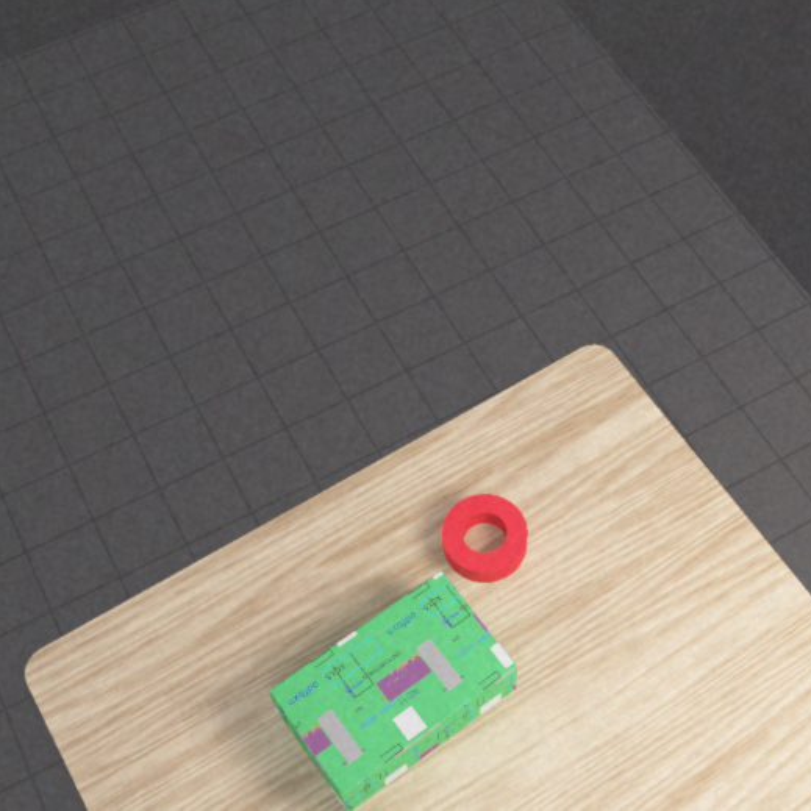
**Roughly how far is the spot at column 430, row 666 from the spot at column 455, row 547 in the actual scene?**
about 10.3cm

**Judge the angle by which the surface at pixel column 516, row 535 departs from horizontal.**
about 1°

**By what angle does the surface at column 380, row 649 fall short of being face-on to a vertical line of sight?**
about 0°

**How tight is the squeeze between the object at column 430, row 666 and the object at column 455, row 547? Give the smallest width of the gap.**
about 2.0cm

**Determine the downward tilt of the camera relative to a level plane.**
about 60°

